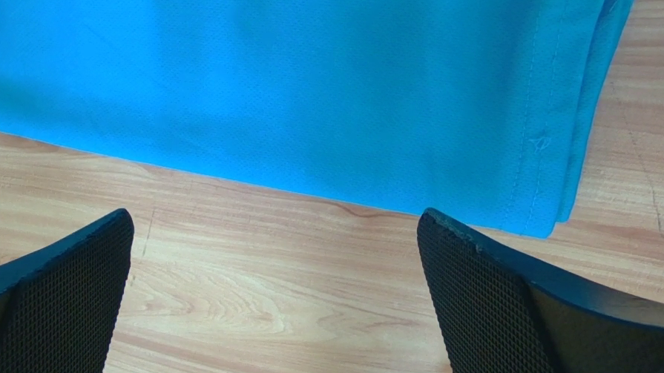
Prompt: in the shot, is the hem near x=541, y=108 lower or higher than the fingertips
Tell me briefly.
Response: The hem near x=541, y=108 is higher in the shot.

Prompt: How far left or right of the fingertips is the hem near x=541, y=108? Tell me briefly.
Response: Measured left/right from the fingertips, the hem near x=541, y=108 sits 10.4 centimeters to the right.

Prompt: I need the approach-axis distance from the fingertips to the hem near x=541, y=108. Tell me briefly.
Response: The approach depth from the fingertips to the hem near x=541, y=108 is about 5.2 centimeters.

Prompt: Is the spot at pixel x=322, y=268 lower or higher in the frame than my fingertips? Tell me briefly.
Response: The spot at pixel x=322, y=268 is lower in the frame.

